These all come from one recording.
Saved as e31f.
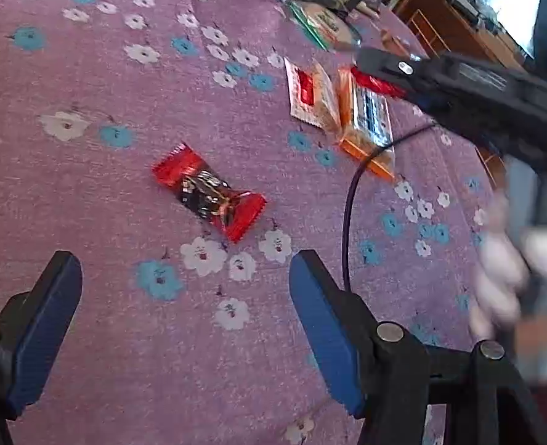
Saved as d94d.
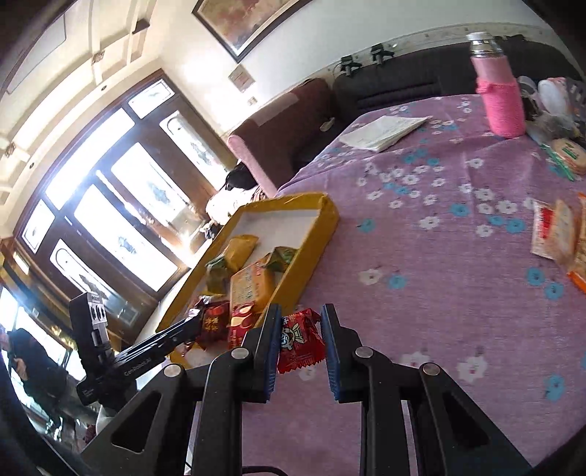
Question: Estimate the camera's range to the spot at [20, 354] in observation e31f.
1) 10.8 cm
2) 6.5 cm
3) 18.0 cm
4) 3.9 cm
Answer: 2) 6.5 cm

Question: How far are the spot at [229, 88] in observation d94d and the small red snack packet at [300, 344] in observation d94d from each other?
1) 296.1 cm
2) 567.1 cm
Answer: 1) 296.1 cm

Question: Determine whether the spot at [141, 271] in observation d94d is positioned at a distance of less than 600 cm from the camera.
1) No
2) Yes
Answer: 2) Yes

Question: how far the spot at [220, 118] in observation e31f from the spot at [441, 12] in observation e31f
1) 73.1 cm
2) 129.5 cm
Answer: 2) 129.5 cm

